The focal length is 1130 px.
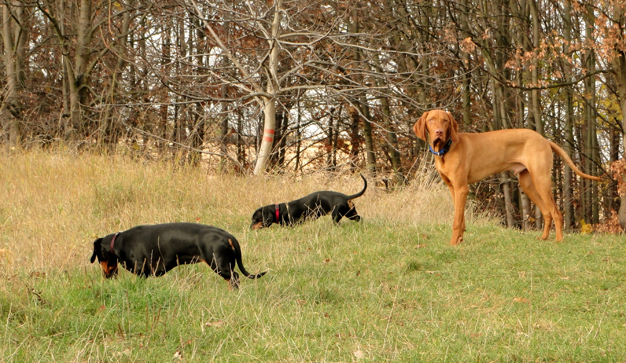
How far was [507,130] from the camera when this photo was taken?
1410 cm

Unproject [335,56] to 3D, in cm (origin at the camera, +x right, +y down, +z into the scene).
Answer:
(43, -244, 2203)

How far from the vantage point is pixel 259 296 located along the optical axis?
9.17 m

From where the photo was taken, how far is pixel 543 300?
9.46m

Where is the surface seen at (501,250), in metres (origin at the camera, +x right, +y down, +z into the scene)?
(2.15, 0.79, 12.94)

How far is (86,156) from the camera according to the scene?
68.0 feet

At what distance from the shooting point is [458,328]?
7.79 metres

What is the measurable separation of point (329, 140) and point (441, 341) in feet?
115

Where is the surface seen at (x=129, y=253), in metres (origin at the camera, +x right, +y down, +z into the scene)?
(-1.57, 0.62, 9.69)

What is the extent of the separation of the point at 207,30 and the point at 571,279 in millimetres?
26171

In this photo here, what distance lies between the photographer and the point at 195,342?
7.03 metres

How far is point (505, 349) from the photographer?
6.70 metres

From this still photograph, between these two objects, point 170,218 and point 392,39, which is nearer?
point 170,218

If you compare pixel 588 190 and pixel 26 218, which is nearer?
pixel 26 218

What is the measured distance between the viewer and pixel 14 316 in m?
7.39

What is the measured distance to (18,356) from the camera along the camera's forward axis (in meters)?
6.37

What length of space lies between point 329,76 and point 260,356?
20514 mm

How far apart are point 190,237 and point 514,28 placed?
21804 millimetres

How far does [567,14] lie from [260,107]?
809 centimetres

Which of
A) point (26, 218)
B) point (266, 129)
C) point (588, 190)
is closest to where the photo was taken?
point (26, 218)

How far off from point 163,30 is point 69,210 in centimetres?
1593

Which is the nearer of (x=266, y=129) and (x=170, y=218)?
(x=170, y=218)

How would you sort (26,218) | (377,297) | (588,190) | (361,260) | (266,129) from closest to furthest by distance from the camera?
(377,297)
(361,260)
(26,218)
(266,129)
(588,190)
